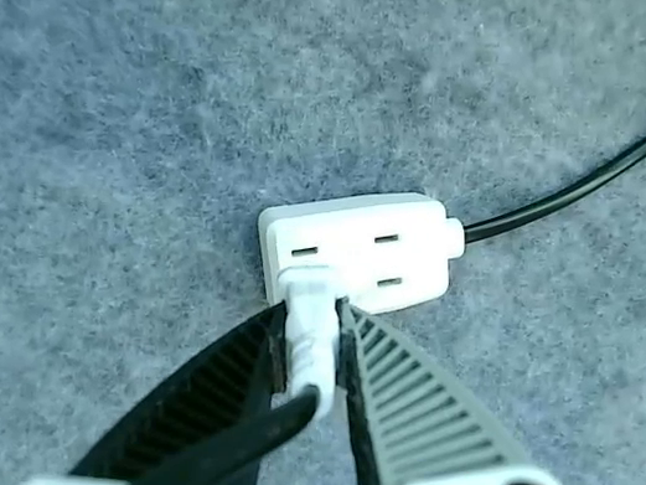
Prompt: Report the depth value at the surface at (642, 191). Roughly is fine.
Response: 0.19 meters

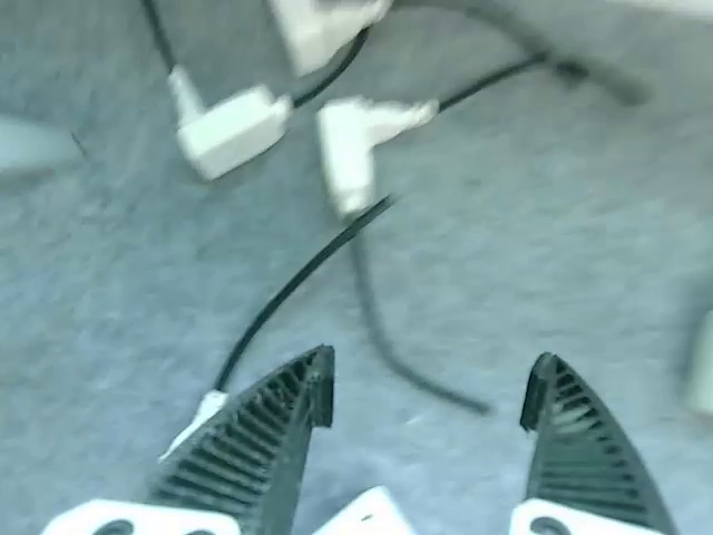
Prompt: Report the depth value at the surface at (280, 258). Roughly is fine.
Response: 0.27 meters

